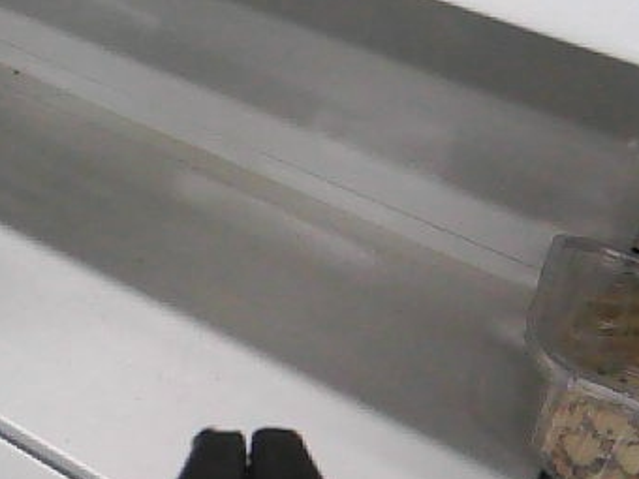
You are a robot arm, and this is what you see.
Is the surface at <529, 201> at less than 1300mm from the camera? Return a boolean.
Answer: true
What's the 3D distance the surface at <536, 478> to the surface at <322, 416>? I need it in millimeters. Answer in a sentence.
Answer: The surface at <322, 416> lies at a distance from the surface at <536, 478> of about 118mm.
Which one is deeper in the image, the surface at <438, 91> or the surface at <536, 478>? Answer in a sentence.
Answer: Between the surface at <536, 478> and the surface at <438, 91>, the greater distance from the camera belongs to the surface at <438, 91>.
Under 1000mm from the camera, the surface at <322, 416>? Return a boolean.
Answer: true
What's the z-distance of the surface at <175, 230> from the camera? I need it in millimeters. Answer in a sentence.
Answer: The camera sees the surface at <175, 230> at a depth of 645mm.
